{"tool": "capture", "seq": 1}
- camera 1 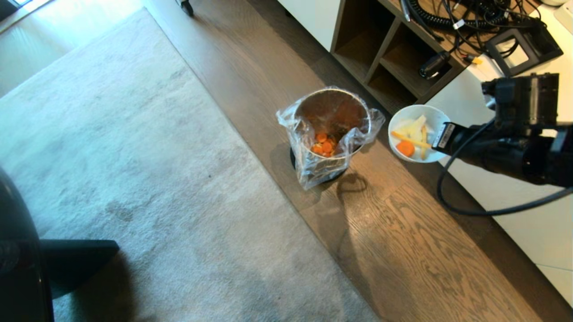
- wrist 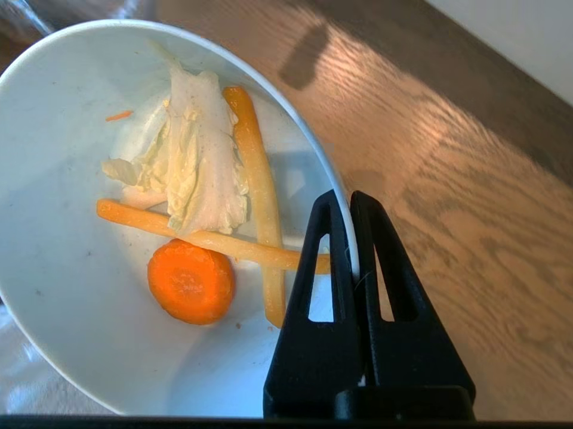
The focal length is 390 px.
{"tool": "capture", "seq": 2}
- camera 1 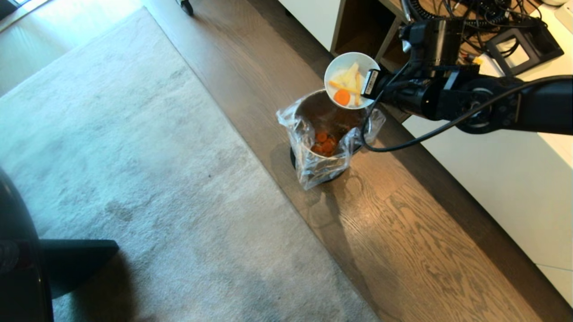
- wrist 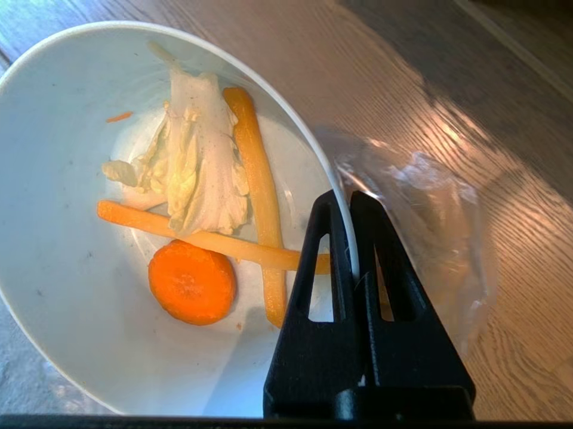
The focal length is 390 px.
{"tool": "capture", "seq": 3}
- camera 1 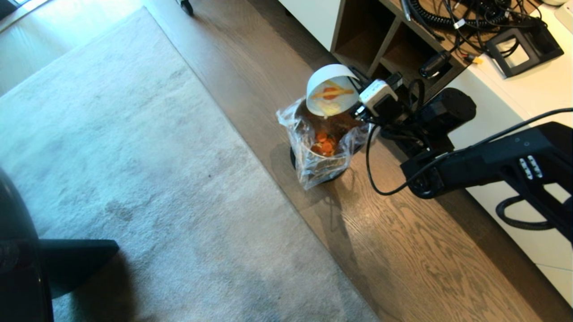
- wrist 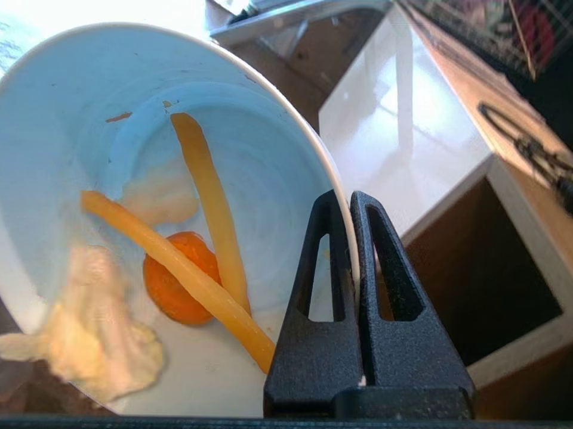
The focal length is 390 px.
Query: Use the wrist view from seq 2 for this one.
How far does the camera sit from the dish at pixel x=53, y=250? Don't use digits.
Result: One hundred thirty-nine millimetres
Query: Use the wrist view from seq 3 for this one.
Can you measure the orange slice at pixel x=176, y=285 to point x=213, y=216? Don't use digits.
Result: Thirty-one millimetres
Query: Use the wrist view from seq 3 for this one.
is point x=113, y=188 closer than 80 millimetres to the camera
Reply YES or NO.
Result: NO
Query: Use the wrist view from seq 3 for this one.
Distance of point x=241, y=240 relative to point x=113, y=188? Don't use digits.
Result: Fifty-four millimetres
